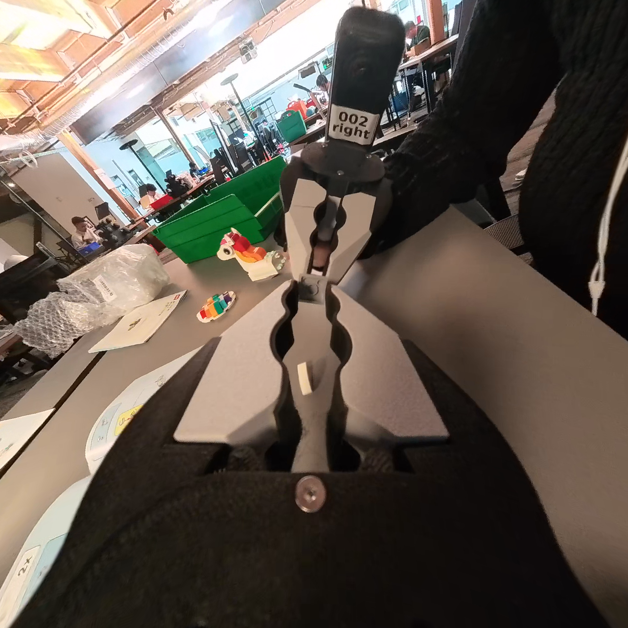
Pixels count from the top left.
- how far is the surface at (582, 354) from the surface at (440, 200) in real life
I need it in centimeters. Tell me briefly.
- Approximately 22.8 centimetres.
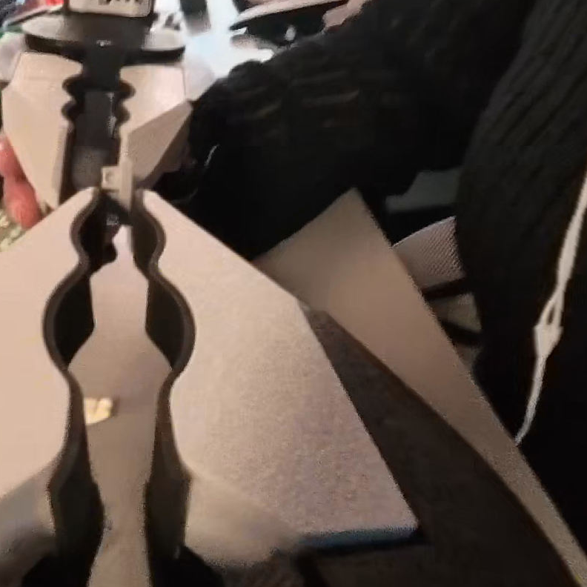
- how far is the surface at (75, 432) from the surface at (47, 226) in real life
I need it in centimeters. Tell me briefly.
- Approximately 5.1 centimetres.
